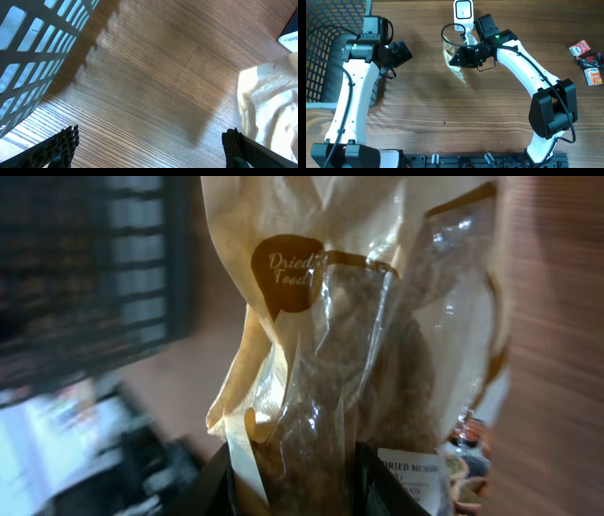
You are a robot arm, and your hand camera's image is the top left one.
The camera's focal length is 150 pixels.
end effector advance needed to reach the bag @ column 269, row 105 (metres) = 0.22
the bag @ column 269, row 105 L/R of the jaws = right
